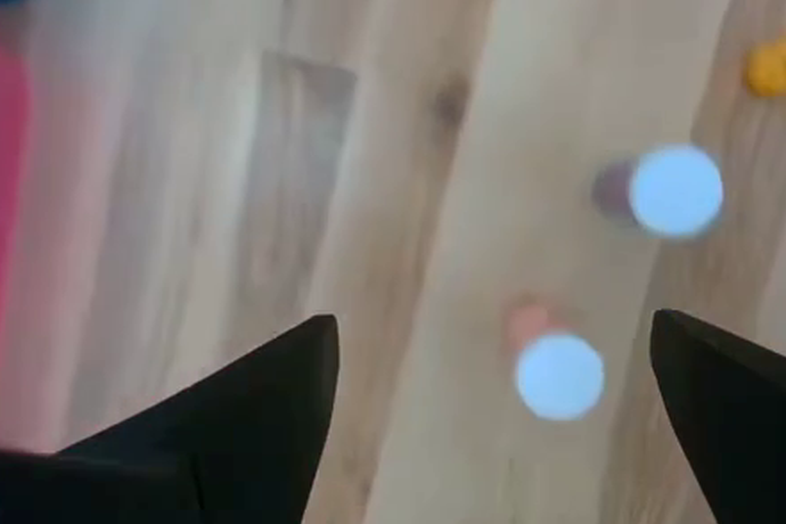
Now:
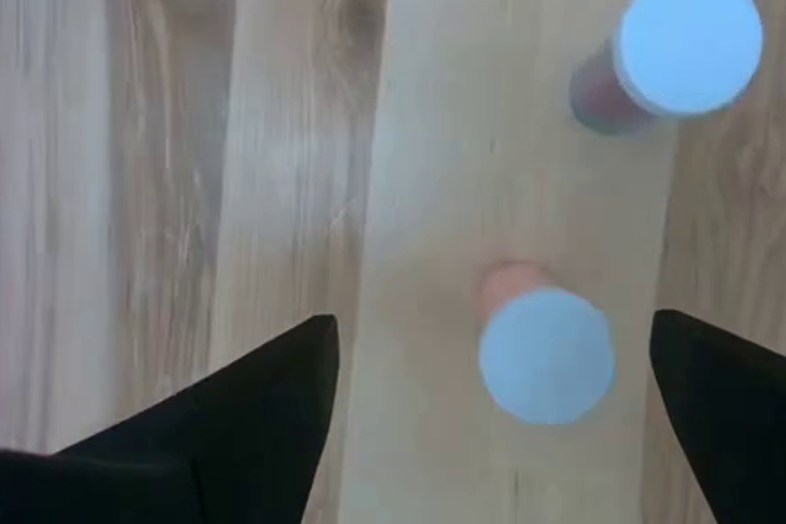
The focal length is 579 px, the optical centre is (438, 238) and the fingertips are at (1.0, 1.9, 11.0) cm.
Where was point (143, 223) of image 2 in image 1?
[264, 234]
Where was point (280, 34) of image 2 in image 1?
[386, 111]
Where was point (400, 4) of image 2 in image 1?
[480, 106]
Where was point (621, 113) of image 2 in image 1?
[626, 215]
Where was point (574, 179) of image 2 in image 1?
[586, 249]
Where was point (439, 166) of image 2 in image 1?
[490, 224]
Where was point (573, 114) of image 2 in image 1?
[592, 203]
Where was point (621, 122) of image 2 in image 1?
[625, 219]
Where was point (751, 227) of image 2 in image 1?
[709, 300]
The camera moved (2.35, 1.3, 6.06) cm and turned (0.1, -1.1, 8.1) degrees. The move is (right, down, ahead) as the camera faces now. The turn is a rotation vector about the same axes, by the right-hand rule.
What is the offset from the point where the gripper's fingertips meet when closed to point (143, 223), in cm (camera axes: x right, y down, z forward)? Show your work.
Match in image 1: (264, 234)
Lens distortion: small
Corrected for the turn = (264, 234) rotated by (-0.1, 1.1, -8.1) degrees = (277, 259)
Shift in x = 277 - 143 = 134 px
Pixels from centre = 277 - 438 = -161 px
Depth = (focal length × move right - pixels from centre × move ahead) / shift = (579 × 2.35 - (-161) × 6.06) / 134 = (1360.65 - (-975.66)) / 134 = 2336.31 / 134 = 17.4 cm
Right of the camera = (x - centre x) × depth / focal length = (143 - 438) × 17.4 / 579 = -8.9 cm
Down from the camera = (y - centre y) × depth / focal length = (223 - 238) × 17.4 / 579 = -0.5 cm
Offset = (right, down, depth) - fingertips = (-8.9, -0.5, 17.4) - (1.0, 1.9, 11.0) = (-9.9, -2.4, 6.4) cm
Would closing now pinch that exact spot? no
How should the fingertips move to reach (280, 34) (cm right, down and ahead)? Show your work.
Match in image 1: (386, 111)
Lens distortion: small
Corrected for the turn = (386, 111) rotated by (-0.1, 1.1, -8.1) degrees = (380, 120)
Shift in x = 380 - 280 = 100 px
Pixels from centre = 380 - 438 = -58 px
Depth = (focal length × move right - pixels from centre × move ahead) / shift = (579 × 2.35 - (-58) × 6.06) / 100 = (1360.65 - (-351.48)) / 100 = 1712.13 / 100 = 17.1 cm
Right of the camera = (x - centre x) × depth / focal length = (280 - 438) × 17.1 / 579 = -4.7 cm
Down from the camera = (y - centre y) × depth / focal length = (34 - 238) × 17.1 / 579 = -6.0 cm
Offset = (right, down, depth) - fingertips = (-4.7, -6.0, 17.1) - (1.0, 1.9, 11.0) = (-5.7, -7.9, 6.1) cm
Would closing now pinch that exact spot? no
